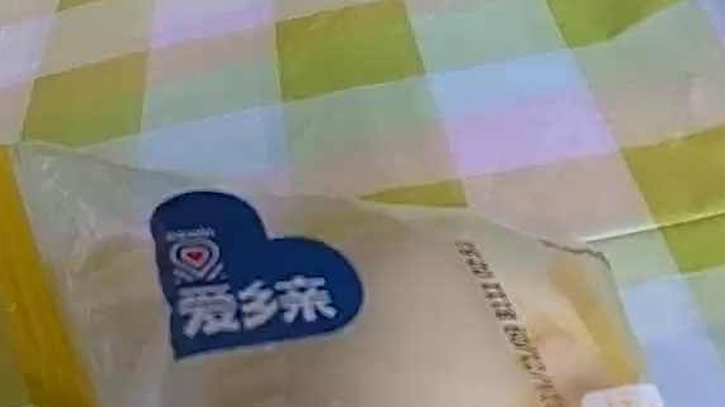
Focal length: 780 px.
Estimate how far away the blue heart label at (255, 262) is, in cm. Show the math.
Actual size ≈ 1.9 cm
Edge pixels: (160, 279), (337, 249)
Size in the image = √((337 − 160)² + (279 − 249)²) = 180 px
Distance from the camera = focal length × actual size / size in the image = 780 × 1.9 / 180 = 8.2 cm
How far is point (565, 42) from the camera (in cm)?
30.0
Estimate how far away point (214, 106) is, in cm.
28.8
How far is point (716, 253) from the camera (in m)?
0.238
